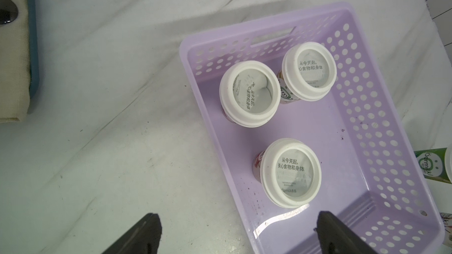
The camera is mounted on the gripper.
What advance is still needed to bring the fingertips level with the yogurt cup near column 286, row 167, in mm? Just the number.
83

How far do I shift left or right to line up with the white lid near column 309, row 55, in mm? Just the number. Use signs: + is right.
+94

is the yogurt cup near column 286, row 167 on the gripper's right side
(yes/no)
Yes.

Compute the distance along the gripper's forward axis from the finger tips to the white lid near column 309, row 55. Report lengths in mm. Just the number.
158

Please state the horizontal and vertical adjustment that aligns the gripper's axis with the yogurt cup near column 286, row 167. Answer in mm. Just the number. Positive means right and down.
(+59, +36)

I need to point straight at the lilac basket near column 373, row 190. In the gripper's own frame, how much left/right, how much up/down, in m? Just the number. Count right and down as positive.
(+0.251, +0.147)

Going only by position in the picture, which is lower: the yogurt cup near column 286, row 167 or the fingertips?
The fingertips.

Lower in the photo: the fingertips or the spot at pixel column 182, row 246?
The spot at pixel column 182, row 246.

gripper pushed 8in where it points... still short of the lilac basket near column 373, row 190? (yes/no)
No.

